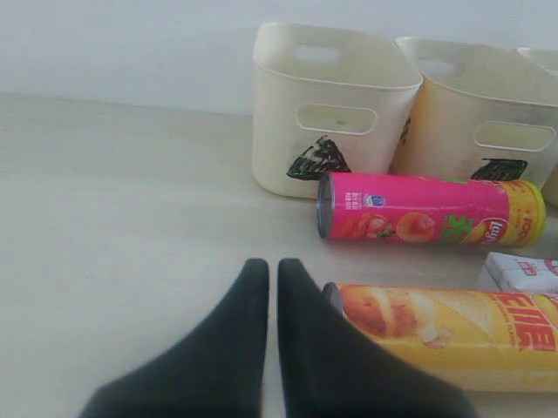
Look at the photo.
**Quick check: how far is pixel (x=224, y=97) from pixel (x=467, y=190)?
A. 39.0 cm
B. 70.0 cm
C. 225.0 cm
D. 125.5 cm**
A

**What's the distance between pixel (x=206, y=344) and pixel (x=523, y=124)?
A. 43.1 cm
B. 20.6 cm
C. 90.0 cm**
A

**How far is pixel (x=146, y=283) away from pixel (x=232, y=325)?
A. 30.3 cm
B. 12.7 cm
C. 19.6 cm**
A

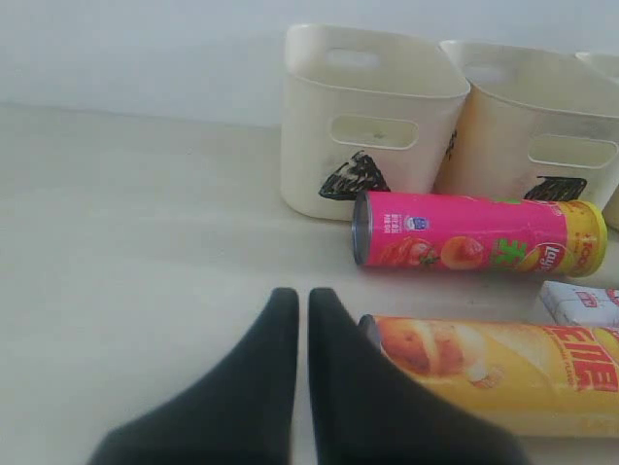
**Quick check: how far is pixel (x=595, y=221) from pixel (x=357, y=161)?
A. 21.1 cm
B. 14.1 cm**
A

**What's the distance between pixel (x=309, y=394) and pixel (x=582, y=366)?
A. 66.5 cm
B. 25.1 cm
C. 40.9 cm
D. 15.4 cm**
B

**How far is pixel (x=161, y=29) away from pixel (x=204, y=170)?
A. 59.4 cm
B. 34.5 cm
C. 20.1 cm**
C

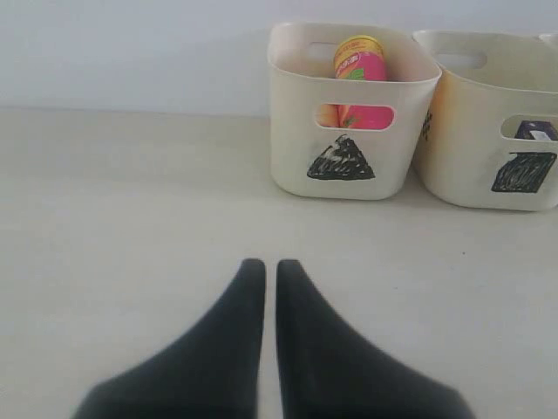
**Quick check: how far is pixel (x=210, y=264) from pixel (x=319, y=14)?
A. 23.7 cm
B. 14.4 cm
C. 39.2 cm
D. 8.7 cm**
C

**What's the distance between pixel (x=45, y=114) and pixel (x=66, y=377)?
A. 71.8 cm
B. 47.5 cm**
B

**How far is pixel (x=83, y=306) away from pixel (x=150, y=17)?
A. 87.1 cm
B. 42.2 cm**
B

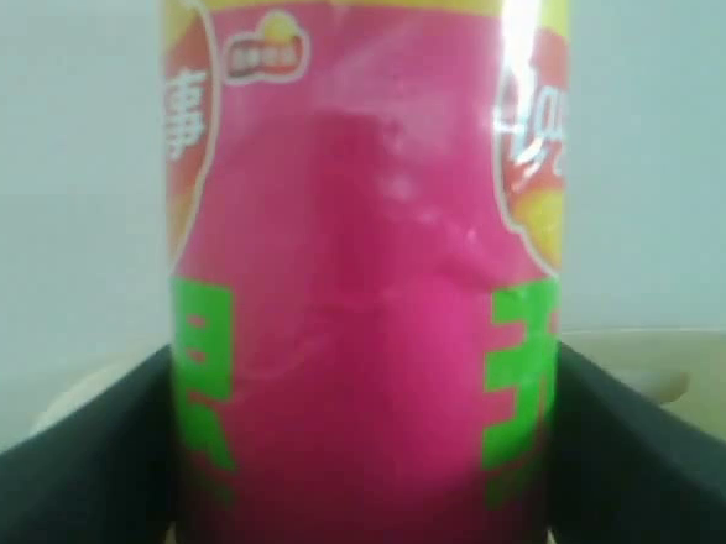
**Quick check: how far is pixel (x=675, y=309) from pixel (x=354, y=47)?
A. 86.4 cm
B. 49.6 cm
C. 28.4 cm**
C

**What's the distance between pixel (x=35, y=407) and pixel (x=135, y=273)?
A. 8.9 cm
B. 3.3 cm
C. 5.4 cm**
A

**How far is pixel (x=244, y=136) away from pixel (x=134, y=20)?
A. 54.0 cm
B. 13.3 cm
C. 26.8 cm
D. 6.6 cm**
B

